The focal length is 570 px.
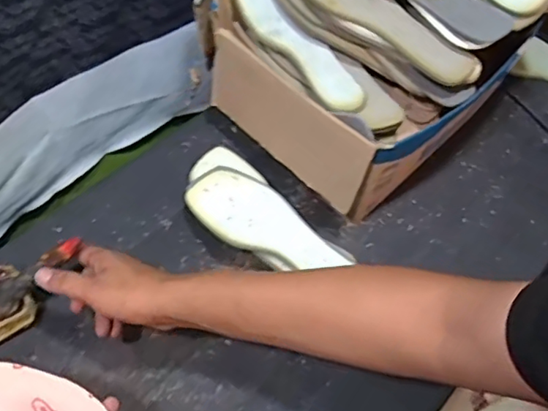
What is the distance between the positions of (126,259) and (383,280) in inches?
9.87

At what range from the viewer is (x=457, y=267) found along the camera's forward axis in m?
0.712

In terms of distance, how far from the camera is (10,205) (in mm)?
966

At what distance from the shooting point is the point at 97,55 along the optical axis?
0.853 m

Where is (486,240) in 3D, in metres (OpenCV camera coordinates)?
(0.269, 0.044, 0.722)

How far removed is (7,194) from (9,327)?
1.319ft

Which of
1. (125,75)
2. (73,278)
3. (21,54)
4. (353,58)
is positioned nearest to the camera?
(73,278)

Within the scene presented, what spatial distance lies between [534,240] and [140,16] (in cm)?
64.6

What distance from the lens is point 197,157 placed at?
29.60 inches

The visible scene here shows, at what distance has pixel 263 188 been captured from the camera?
0.700 metres

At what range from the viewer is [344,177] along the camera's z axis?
62.0 cm

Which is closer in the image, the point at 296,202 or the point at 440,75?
the point at 440,75

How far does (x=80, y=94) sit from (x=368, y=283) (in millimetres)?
637

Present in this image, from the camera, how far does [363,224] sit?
0.727 metres

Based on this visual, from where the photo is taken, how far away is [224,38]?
2.084 ft

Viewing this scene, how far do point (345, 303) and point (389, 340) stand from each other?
0.044 m

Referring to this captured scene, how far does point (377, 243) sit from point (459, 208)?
4.92 inches

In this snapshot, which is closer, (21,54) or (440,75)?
(440,75)

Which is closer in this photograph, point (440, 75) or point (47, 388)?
point (47, 388)

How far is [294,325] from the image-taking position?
1.595 feet

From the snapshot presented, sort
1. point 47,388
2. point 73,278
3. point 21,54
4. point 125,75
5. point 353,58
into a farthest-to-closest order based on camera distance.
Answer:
point 125,75
point 21,54
point 353,58
point 73,278
point 47,388

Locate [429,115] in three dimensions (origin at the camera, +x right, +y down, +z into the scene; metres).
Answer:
(0.191, -0.110, 0.685)

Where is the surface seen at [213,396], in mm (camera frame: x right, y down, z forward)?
(-64, 199, 617)
